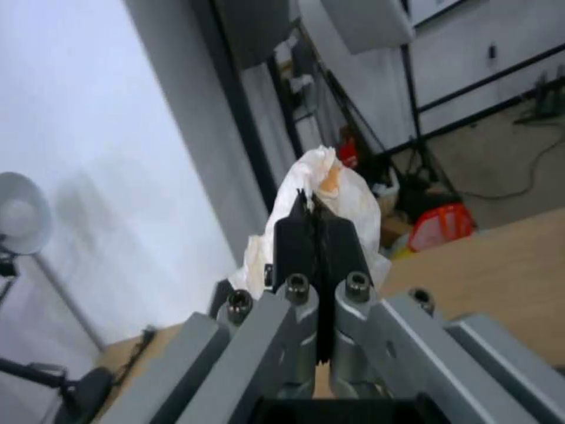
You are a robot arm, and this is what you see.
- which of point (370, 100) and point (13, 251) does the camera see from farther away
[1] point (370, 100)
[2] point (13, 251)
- [1]
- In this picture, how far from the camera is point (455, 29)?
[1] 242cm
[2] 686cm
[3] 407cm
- [1]
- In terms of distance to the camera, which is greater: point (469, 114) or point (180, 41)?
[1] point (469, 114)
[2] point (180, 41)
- [1]
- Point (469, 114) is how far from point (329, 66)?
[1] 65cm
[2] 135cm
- [2]
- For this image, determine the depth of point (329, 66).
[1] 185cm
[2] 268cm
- [2]
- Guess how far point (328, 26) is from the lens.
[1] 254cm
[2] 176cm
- [1]
